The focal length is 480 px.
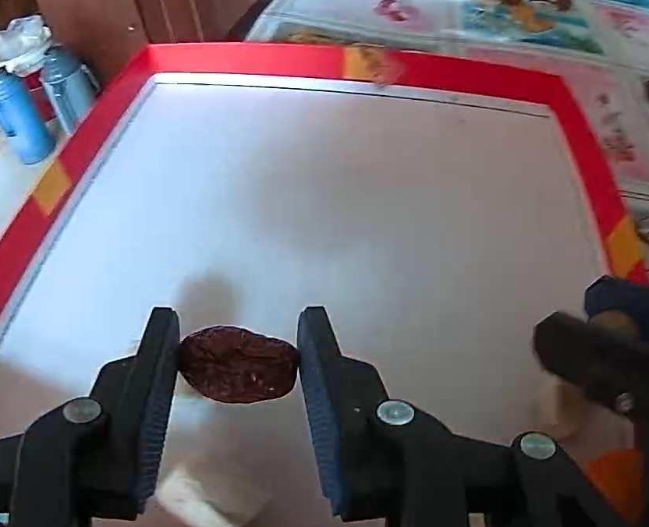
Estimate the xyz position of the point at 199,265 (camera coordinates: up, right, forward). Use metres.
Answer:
(-0.001, -0.051, 0.194)

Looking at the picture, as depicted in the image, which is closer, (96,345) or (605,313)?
(605,313)

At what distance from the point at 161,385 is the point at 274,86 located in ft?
0.73

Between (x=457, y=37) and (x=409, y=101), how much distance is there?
0.12 metres

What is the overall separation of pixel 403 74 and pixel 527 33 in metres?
0.17

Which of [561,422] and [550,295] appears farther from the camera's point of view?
[550,295]

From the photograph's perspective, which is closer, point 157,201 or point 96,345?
point 96,345

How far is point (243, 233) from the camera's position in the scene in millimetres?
205

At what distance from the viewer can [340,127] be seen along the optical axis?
0.818ft

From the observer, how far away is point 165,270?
192 mm

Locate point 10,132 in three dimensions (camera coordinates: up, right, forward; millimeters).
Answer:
(428, -1051, 1323)

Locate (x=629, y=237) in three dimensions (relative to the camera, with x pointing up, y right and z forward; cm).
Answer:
(0.6, 13.1, 17.4)

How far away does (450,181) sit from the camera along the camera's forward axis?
0.743 feet

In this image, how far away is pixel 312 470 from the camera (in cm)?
14.6

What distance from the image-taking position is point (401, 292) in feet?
0.62

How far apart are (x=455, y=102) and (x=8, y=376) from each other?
269 millimetres

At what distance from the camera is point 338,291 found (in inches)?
7.40

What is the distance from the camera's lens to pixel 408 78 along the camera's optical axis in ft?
0.85

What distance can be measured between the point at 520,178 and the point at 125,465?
219 millimetres

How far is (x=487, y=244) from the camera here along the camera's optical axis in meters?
0.20

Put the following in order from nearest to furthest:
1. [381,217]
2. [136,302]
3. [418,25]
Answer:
1. [136,302]
2. [381,217]
3. [418,25]

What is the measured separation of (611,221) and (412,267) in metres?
0.10

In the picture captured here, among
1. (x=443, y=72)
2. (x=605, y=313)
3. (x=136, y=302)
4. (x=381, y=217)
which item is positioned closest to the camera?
(x=605, y=313)
